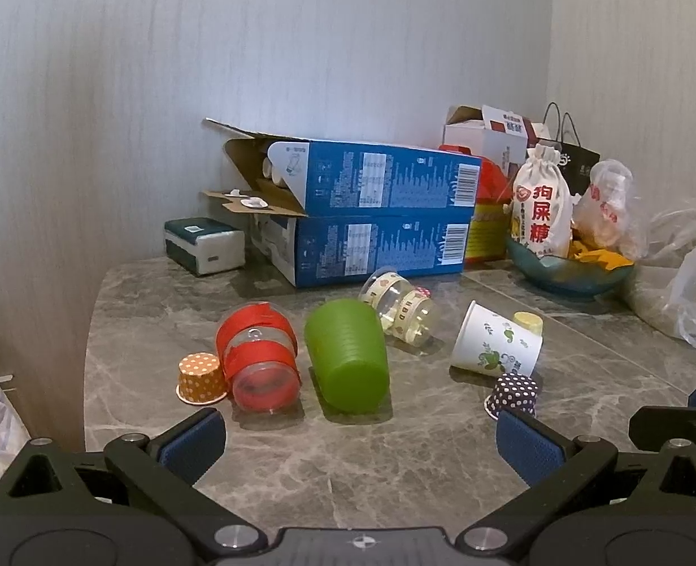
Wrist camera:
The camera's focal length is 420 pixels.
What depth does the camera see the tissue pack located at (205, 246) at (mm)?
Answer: ~603 millimetres.
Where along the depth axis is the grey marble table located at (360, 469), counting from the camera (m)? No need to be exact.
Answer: ~0.28 metres.
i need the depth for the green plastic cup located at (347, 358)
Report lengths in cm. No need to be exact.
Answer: ~32 centimetres.
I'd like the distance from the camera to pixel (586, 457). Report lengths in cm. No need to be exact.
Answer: ~8 centimetres.
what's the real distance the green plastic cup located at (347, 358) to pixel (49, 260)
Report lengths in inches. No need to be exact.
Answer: ~24 inches.
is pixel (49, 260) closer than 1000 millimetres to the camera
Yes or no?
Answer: Yes.
